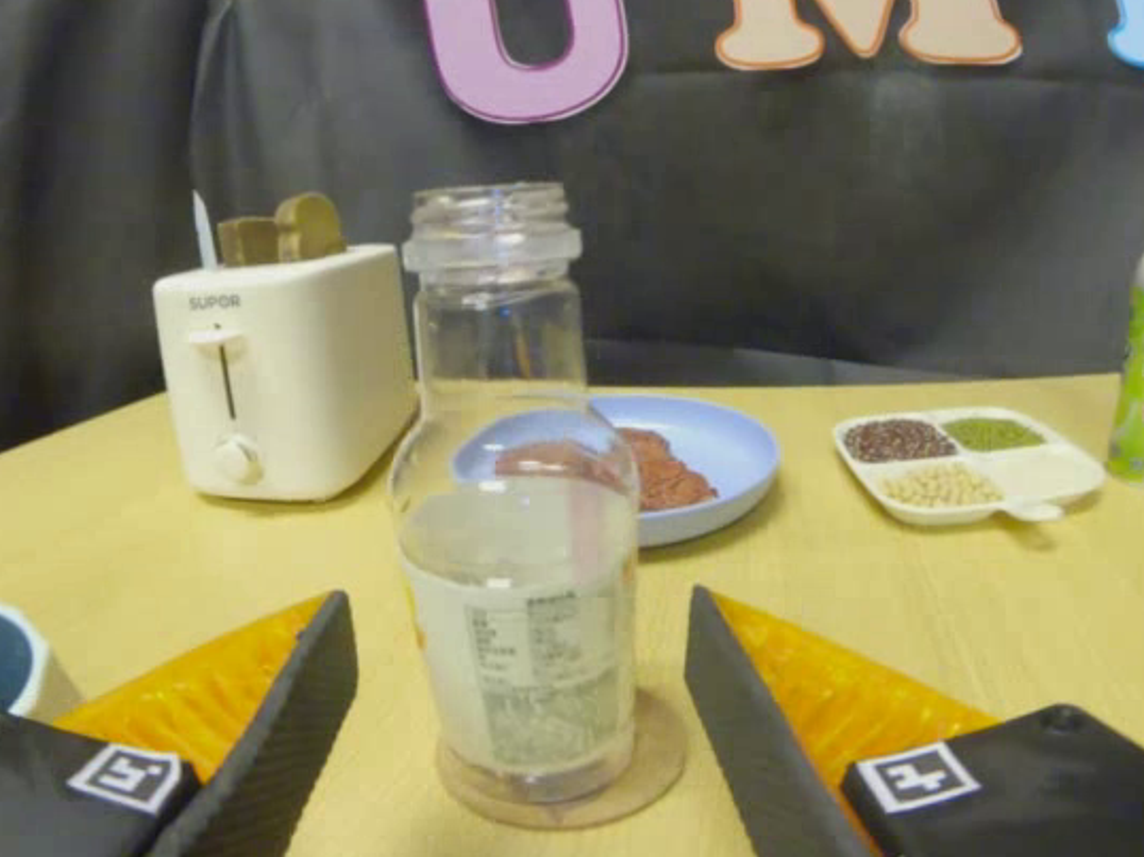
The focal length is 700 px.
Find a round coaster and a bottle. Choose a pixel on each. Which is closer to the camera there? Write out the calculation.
Round coaster: at (647, 779), depth ≈ 18.4 cm
Bottle: at (515, 485), depth ≈ 13.6 cm
Compare the depths: 13.6 < 18.4
Closer to the camera: bottle
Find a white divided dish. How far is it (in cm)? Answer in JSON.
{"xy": [1034, 475], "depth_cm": 31.4}
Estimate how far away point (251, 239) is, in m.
0.46
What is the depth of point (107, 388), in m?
0.81
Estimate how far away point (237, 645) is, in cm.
11.1
